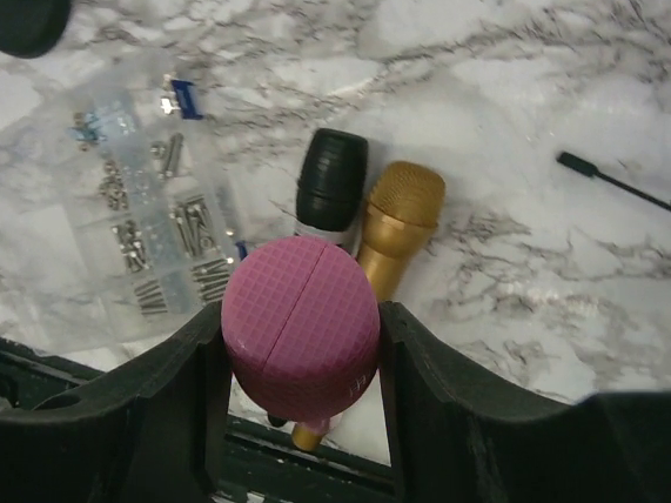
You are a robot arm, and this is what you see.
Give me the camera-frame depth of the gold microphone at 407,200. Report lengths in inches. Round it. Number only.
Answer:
11
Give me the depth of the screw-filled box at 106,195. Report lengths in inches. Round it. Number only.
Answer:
16
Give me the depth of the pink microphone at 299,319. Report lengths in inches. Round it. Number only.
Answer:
4
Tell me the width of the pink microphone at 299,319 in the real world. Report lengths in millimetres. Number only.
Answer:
44
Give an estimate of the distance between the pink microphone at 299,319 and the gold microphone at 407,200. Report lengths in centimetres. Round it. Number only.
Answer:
18
